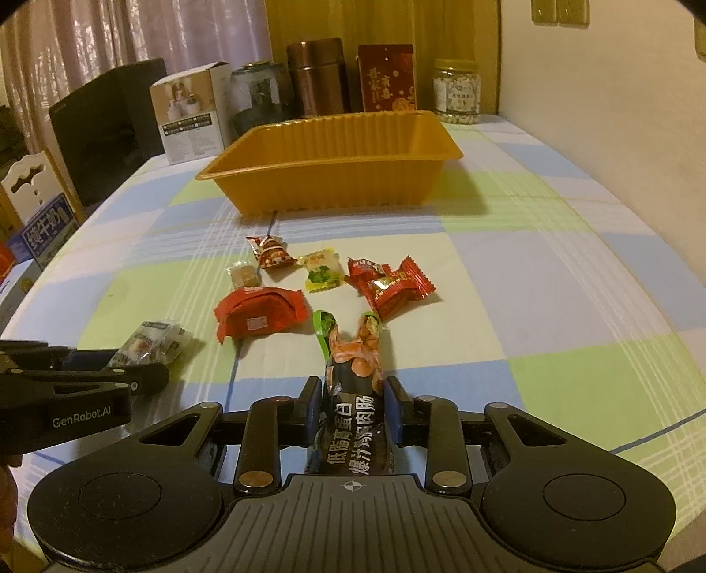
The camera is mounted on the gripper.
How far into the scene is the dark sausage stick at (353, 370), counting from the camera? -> 5.3 in
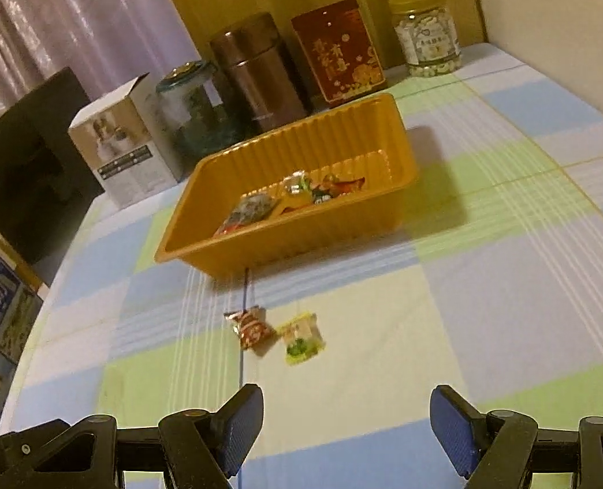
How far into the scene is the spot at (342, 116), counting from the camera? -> 20.3 in
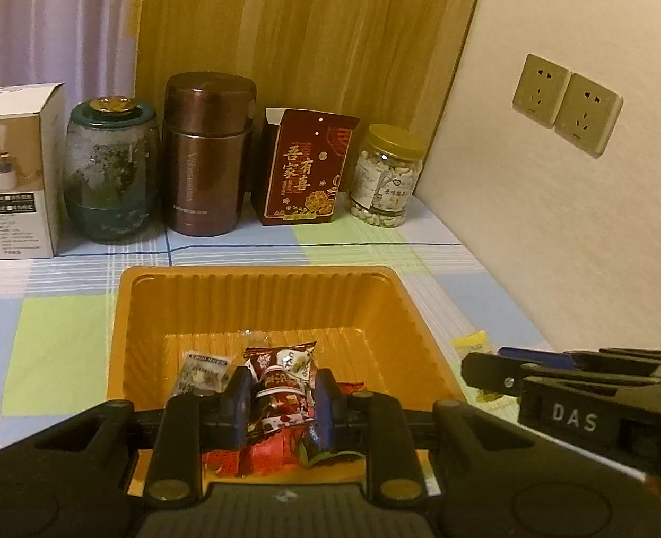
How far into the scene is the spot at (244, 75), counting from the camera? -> 18.8 in
